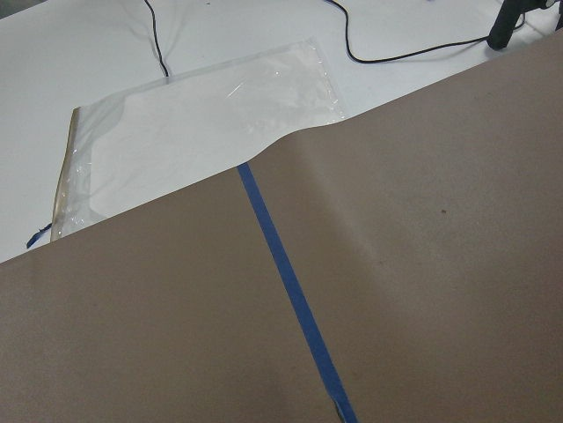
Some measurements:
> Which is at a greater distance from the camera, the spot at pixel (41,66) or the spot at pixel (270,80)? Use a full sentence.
For the spot at pixel (41,66) versus the spot at pixel (270,80), the deeper object is the spot at pixel (41,66).
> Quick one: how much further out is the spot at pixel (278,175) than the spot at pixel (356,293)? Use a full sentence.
Relative to the spot at pixel (356,293), the spot at pixel (278,175) is further back by 0.06 m.
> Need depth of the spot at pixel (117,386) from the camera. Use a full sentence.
The distance between the lens and the spot at pixel (117,386) is 0.27 m.
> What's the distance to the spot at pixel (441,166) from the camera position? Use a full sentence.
From the lens, the spot at pixel (441,166) is about 0.31 m away.
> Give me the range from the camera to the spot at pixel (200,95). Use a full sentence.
The spot at pixel (200,95) has a depth from the camera of 0.57 m.
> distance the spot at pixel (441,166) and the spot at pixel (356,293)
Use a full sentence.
distance from the spot at pixel (441,166) to the spot at pixel (356,293) is roughly 0.12 m
